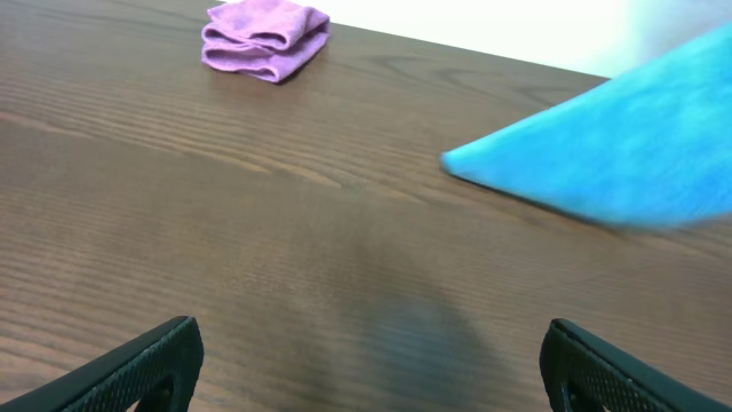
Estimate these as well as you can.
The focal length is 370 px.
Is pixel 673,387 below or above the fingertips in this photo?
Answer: below
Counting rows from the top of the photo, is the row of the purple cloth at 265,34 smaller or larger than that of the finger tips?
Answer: smaller
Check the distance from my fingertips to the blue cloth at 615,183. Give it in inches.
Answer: 11.4
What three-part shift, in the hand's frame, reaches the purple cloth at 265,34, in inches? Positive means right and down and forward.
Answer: -4.5, -2.5, 14.7
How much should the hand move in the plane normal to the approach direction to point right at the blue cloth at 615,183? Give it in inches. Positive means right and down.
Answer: 7.8, 1.7
